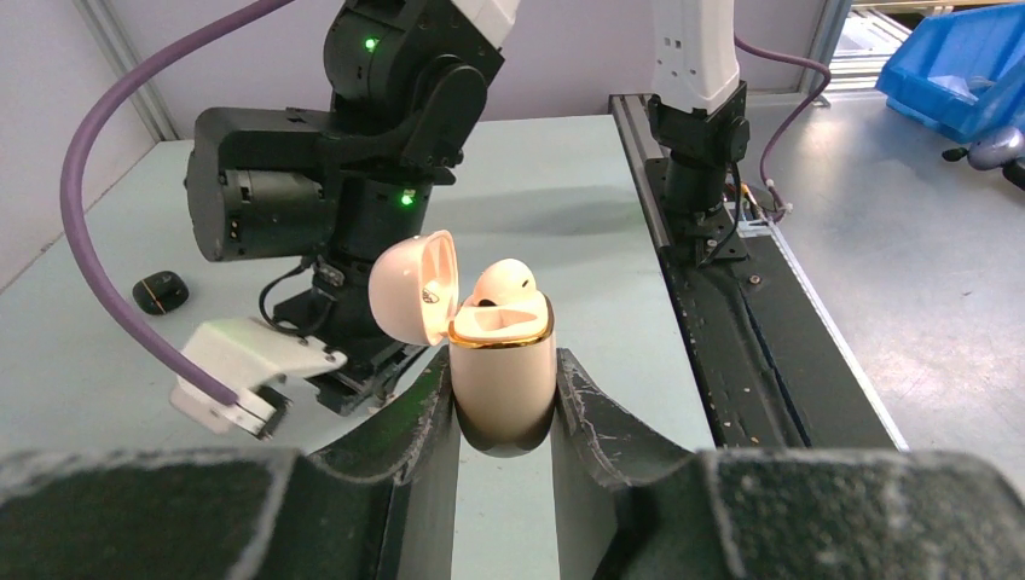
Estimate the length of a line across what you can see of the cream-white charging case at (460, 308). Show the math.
Actual size ≈ 5.2 cm
Edge pixels: (407, 239), (550, 424)
Apparent size = √((550 - 407)² + (424 - 239)²) = 234 px
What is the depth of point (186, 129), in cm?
84.5
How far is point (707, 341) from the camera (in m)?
0.449
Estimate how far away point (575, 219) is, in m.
0.595
